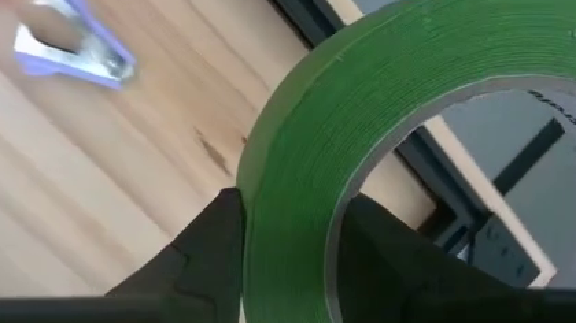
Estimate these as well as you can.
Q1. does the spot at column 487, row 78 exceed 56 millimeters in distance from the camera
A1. Yes

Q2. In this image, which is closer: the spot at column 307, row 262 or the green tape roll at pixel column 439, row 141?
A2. The spot at column 307, row 262

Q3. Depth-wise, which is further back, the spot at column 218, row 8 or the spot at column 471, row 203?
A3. The spot at column 471, row 203

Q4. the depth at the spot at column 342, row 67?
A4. Around 85 millimeters

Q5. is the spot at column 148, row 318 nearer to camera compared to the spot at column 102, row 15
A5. Yes

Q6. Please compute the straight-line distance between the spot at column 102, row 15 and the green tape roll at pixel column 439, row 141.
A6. Around 224 millimeters

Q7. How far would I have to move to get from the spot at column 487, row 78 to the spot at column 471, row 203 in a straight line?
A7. Around 254 millimeters

